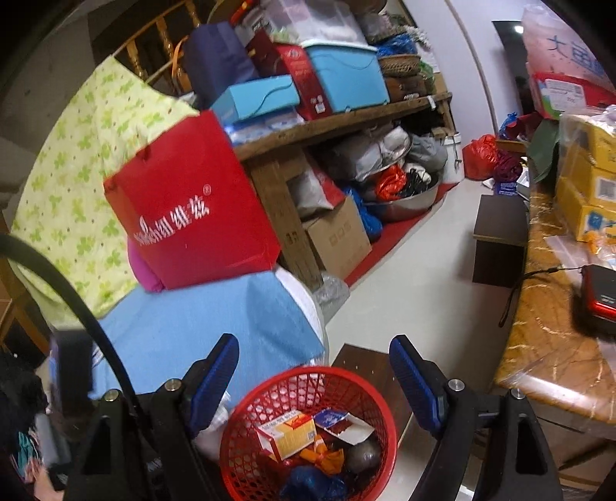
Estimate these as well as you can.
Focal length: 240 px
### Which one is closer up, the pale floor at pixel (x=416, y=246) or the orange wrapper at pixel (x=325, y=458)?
the orange wrapper

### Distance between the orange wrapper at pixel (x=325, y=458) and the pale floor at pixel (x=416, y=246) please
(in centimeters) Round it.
99 centimeters

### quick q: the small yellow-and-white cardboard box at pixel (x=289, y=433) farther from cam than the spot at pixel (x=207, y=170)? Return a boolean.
false

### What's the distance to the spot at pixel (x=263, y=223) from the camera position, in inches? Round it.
18 inches

